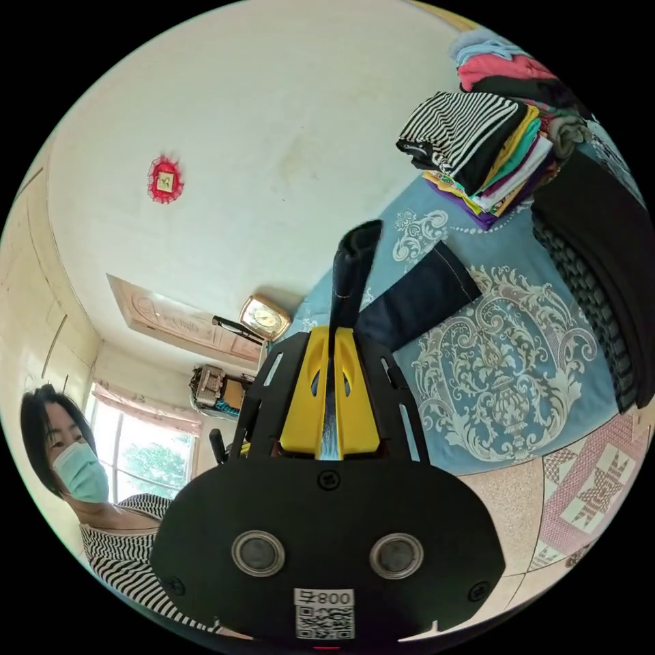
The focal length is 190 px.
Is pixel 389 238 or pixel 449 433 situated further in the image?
pixel 389 238

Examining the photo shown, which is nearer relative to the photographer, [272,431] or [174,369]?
[272,431]

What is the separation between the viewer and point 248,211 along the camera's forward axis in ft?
2.166

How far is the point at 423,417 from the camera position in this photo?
12.24 inches

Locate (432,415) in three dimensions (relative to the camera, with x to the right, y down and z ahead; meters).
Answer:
(0.183, 0.148, 0.296)

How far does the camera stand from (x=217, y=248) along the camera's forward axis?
2.630 feet

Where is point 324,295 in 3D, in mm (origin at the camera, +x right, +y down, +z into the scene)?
(-30, -178, 868)

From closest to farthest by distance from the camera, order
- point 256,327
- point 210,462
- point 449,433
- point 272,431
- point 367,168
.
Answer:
1. point 272,431
2. point 449,433
3. point 367,168
4. point 256,327
5. point 210,462

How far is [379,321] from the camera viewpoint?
49.8cm

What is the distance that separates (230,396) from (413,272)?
95.47 inches

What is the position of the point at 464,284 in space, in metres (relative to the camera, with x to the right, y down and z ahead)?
(0.259, -0.094, 0.309)

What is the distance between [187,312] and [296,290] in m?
1.110

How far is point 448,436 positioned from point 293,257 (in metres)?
0.897

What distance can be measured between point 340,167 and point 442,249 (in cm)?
47.4

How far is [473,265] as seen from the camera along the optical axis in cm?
30.2

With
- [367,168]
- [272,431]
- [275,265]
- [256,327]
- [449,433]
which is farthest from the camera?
[256,327]

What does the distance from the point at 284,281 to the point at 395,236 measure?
0.644 metres

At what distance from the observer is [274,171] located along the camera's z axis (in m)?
0.526

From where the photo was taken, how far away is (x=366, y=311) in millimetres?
562

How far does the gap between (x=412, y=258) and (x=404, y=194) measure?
0.329 meters

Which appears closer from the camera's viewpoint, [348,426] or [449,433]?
[348,426]

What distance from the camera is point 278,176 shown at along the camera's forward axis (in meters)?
0.543

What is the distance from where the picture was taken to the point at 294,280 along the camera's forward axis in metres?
0.991
